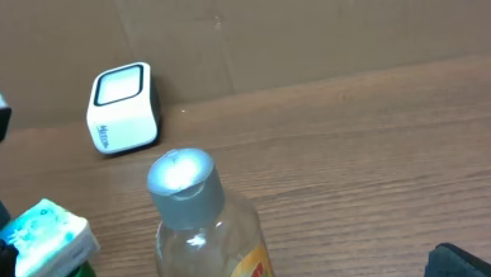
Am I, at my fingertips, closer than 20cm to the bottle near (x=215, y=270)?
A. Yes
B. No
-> A
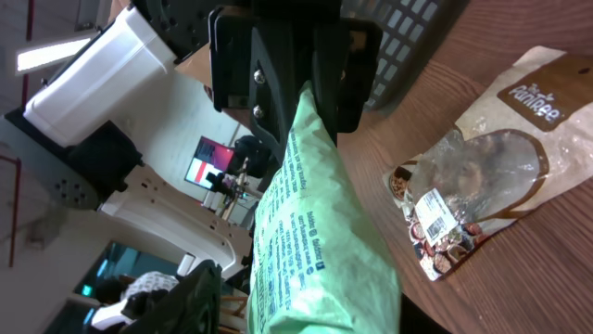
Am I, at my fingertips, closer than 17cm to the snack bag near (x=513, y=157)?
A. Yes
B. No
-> B
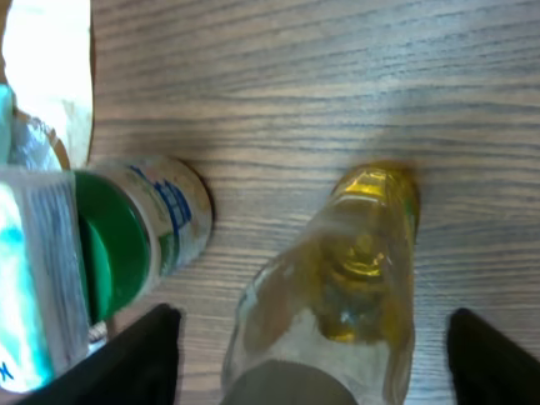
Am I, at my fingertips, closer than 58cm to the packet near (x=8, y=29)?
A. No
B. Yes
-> B
